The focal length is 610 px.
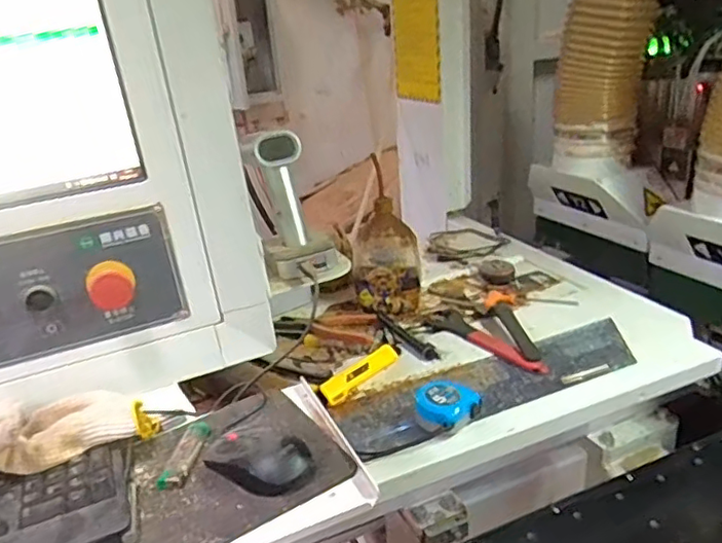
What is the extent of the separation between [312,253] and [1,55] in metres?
0.373

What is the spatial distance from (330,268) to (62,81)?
0.350 meters

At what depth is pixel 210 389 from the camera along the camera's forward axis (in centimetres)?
83.0

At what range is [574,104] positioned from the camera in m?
1.206

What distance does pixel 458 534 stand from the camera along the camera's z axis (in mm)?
1051

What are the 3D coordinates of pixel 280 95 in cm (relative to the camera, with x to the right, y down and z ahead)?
(-33.5, -73.1, 258.0)

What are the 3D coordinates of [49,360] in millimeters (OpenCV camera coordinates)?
(-312, 90, 607)

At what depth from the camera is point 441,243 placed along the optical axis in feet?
4.308

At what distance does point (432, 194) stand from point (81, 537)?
1244 millimetres

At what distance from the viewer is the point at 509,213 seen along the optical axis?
6.266 ft

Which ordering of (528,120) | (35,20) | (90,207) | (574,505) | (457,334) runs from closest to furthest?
(35,20) < (90,207) < (574,505) < (457,334) < (528,120)

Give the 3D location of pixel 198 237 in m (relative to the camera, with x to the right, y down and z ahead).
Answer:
(-0.169, -0.035, 0.637)

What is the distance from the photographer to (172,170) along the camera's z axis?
0.607m

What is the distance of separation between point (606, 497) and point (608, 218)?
62.9 centimetres

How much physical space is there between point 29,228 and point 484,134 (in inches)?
57.57

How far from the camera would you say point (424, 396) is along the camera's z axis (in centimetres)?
74.0

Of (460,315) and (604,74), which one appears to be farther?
(604,74)

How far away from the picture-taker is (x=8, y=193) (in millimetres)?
565

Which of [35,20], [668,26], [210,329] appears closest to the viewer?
[35,20]

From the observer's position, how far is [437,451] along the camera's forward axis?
71.6cm

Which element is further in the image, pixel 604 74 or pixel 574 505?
pixel 604 74

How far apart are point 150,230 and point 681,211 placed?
0.872m

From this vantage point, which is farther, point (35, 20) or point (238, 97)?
point (238, 97)
